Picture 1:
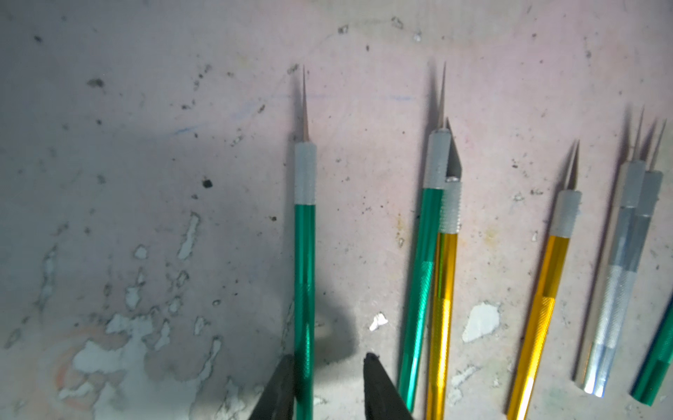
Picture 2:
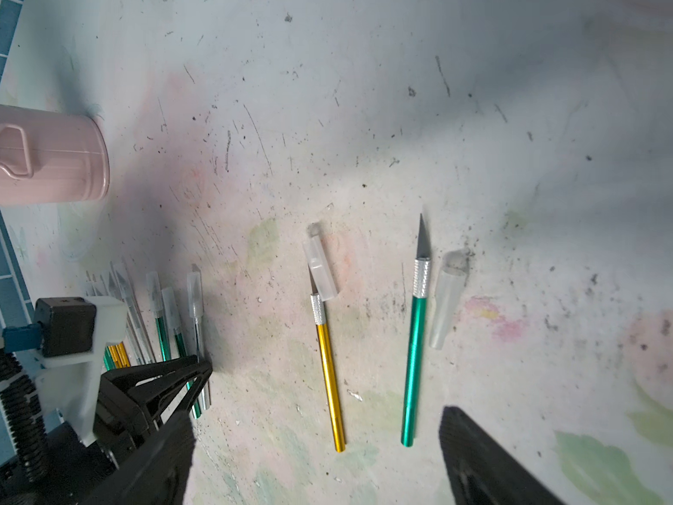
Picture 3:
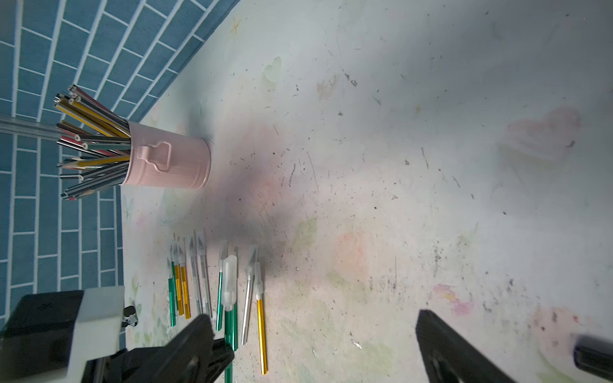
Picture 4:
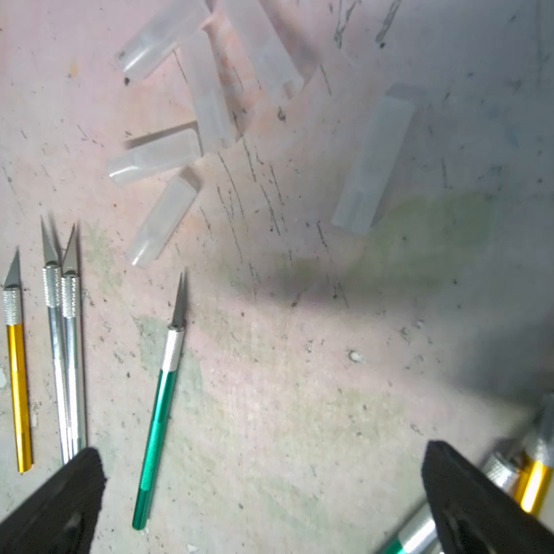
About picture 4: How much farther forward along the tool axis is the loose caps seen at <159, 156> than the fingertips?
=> approximately 9.1cm
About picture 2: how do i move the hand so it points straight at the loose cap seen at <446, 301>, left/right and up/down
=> right: 7.0cm and up: 0.1cm
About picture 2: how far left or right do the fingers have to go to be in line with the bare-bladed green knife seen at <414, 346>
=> right: 6.0cm
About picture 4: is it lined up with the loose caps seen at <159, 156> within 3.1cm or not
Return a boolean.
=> false
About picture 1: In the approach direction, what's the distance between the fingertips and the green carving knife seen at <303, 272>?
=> approximately 0.9cm
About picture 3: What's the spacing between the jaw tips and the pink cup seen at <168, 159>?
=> approximately 34.3cm
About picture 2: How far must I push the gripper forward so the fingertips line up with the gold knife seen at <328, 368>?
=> approximately 9.1cm
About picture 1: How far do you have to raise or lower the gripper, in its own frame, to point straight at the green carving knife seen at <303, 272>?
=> up: 3.3cm
